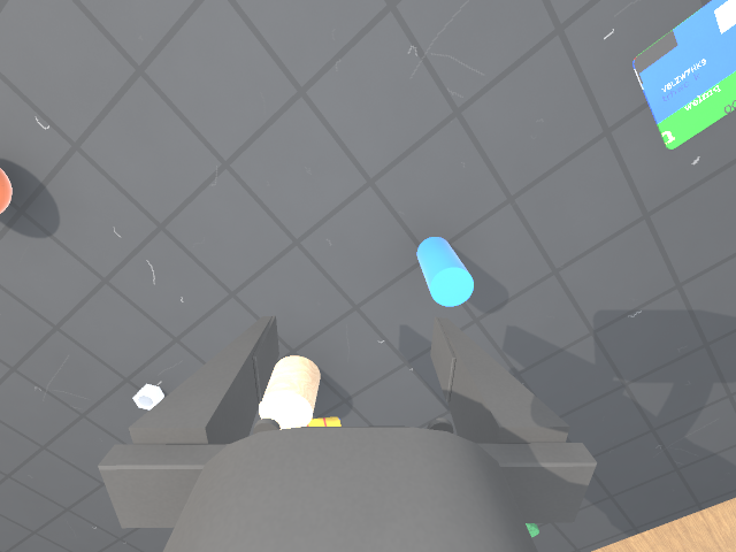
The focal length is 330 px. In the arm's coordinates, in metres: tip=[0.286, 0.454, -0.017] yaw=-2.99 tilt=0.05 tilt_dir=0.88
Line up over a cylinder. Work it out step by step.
Cylinder: at (444, 273)
Spot straight below the gripper: (361, 261)
Offset right in the picture ≈ 0.041 m
Offset up in the picture ≈ 0.014 m (measured in the arm's xy plane; from this camera angle, the point appears below the landing spot)
Picture right, in the arm's axes = (cos(yaw), sin(yaw)) = (cos(-2.99), sin(-2.99)) = (-0.989, -0.151)
Picture up, in the arm's axes = (-sin(yaw), cos(yaw)) = (0.151, -0.989)
Move = offset right × picture right + offset up × picture up = 0.041 × (-0.989, -0.151) + 0.014 × (0.151, -0.989) = (-0.038, -0.020) m
Goal = tip + move = (0.286, 0.454) + (-0.038, -0.020) = (0.248, 0.434) m
Distance to move = √((-0.038)² + (-0.020)²) = 0.043 m
Lined up already (within 0.02 m)? 0.043 ≥ 0.02, so no
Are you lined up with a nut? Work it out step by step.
Nut: at (145, 397)
Spot straight below the gripper: (361, 261)
Offset right in the picture ≈ -0.161 m
Offset up in the picture ≈ -0.114 m
Picture right, in the arm's axes = (cos(yaw), sin(yaw)) = (cos(-2.99), sin(-2.99)) = (-0.989, -0.151)
Picture up, in the arm's axes = (-sin(yaw), cos(yaw)) = (0.151, -0.989)
Move = offset right × picture right + offset up × picture up = -0.161 × (-0.989, -0.151) + (-0.114) × (0.151, -0.989) = (0.142, 0.137) m
Goal = tip + move = (0.286, 0.454) + (0.142, 0.137) = (0.428, 0.591) m
Distance to move = √(0.142² + 0.137²) = 0.197 m
Lined up (within 0.02 m)? 0.197 ≥ 0.02, so no
